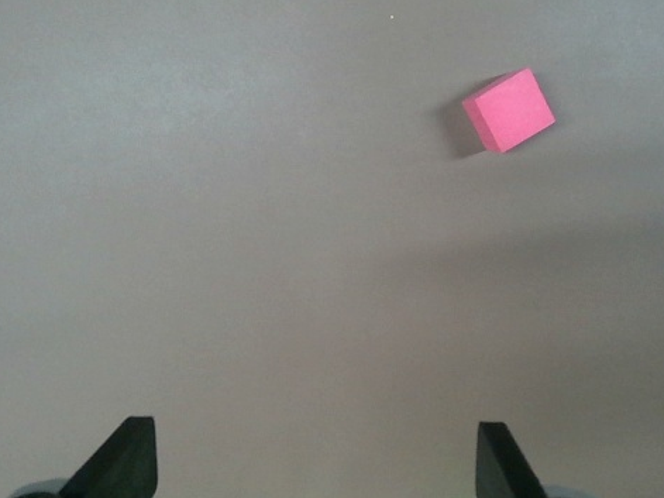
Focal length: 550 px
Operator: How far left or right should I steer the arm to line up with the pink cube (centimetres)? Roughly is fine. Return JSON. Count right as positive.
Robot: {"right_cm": 16}
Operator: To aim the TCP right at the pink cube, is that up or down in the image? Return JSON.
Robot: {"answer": "up"}
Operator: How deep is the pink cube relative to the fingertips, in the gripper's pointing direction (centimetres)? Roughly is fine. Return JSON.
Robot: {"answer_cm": 37}
